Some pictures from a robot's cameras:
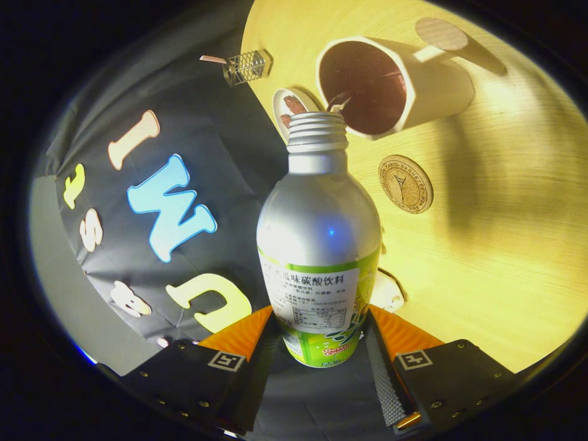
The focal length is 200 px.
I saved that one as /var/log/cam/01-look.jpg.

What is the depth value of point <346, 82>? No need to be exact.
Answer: About 13 cm
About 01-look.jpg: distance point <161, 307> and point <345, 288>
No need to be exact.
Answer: About 94 cm
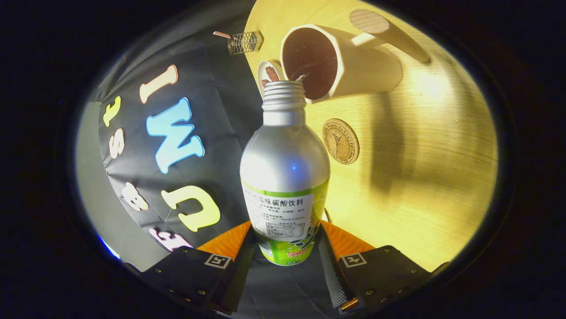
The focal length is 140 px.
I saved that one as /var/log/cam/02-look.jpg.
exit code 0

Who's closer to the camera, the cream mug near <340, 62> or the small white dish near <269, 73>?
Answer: The cream mug
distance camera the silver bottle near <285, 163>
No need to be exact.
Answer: About 8 cm
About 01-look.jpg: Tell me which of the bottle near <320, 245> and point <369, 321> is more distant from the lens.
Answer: Point <369, 321>
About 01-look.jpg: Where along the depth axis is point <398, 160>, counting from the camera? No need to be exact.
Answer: About 24 cm
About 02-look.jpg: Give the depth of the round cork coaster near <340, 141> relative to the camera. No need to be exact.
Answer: About 26 cm
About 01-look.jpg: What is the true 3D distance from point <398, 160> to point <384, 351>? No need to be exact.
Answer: About 26 cm
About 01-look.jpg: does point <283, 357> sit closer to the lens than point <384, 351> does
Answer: No
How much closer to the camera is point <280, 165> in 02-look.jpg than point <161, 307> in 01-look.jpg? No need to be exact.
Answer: 59 cm
